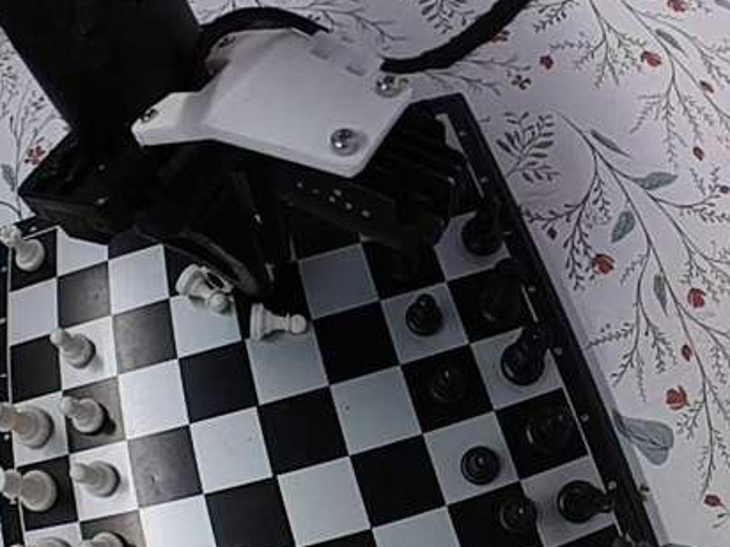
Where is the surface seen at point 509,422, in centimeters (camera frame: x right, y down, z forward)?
(5.9, 6.2, 24.1)

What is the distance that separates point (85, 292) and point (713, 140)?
364mm

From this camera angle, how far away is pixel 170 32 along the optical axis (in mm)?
170

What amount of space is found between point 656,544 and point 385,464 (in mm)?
119

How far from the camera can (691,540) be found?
22.3cm

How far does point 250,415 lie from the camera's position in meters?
0.251

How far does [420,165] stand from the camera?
155 mm

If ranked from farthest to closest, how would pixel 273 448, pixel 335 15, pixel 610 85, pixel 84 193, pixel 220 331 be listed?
1. pixel 335 15
2. pixel 610 85
3. pixel 220 331
4. pixel 273 448
5. pixel 84 193

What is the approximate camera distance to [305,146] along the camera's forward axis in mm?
150

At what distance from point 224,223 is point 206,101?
2.02 inches

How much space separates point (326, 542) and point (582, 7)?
0.369 m

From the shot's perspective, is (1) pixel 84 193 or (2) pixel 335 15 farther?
(2) pixel 335 15

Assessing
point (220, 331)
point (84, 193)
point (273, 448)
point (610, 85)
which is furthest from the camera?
point (610, 85)

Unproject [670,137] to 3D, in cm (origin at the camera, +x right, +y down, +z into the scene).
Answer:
(18.0, -8.1, 31.9)

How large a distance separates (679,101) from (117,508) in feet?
1.254

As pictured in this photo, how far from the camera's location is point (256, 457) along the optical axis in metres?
0.243

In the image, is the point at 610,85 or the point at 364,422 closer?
the point at 364,422

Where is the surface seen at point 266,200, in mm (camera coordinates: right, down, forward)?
(-37, -27, 223)

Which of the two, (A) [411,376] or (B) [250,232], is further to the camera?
(A) [411,376]

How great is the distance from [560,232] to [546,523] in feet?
0.480

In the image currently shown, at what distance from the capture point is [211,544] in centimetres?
22.8

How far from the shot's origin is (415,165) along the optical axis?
0.507 ft

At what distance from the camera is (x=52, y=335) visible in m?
0.252
